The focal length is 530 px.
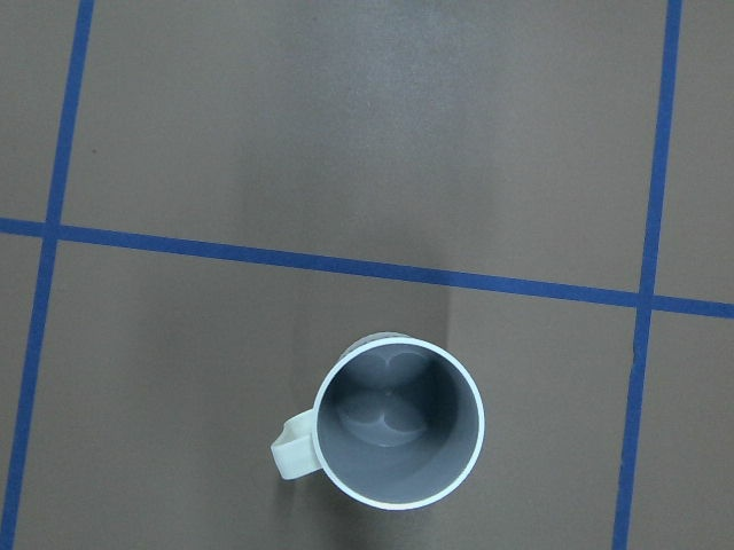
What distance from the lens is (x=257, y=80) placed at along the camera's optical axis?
14.15 inches

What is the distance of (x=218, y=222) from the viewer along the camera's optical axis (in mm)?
357

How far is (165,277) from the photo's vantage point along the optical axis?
1.165 feet

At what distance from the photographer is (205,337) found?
35.4 centimetres

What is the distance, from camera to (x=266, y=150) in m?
0.358

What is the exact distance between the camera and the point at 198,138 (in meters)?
0.358

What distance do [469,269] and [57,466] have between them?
0.304 metres

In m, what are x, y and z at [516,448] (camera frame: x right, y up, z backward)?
(0.099, -0.118, -0.356)

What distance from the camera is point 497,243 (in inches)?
14.15

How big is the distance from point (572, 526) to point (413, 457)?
129mm

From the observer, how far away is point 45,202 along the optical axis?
355 millimetres

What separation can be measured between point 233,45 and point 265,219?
0.121m

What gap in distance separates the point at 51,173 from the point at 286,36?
18.3 cm

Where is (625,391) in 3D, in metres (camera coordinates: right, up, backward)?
(0.173, -0.080, -0.358)

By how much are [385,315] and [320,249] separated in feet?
0.206

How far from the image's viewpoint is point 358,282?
1.172ft

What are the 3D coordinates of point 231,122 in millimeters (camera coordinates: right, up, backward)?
(-93, 102, -358)

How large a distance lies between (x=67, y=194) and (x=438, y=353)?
0.889 ft
